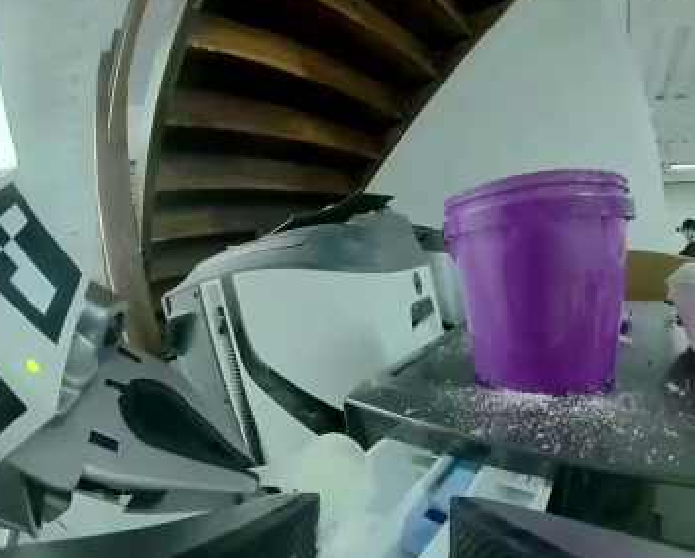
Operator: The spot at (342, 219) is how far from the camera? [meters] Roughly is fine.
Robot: 0.71
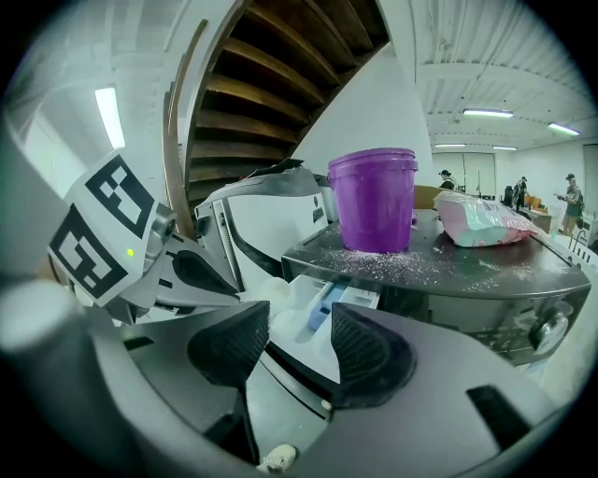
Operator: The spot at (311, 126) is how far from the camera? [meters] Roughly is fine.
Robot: 1.44
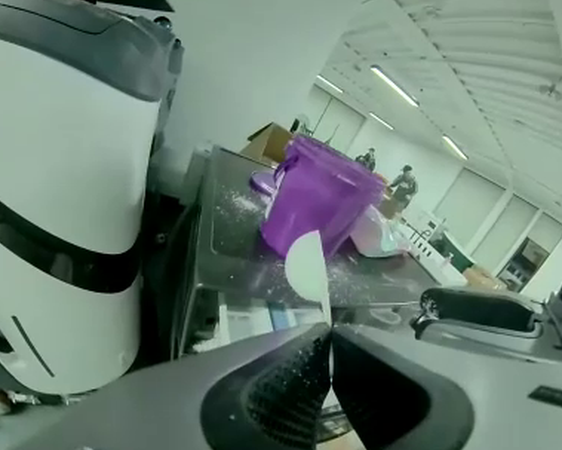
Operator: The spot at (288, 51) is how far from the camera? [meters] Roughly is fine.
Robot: 1.24
